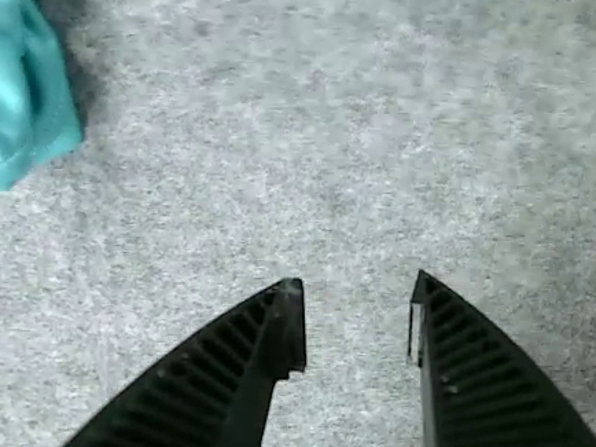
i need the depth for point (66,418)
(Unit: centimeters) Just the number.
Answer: 26.7
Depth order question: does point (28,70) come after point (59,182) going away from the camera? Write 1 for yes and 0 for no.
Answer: 0
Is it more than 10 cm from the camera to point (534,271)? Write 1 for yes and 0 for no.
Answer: 1
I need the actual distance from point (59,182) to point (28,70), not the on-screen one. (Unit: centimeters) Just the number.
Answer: 4.5
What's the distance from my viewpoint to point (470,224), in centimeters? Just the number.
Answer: 21.7
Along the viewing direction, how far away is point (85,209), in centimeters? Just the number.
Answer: 22.2
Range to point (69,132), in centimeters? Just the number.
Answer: 20.2
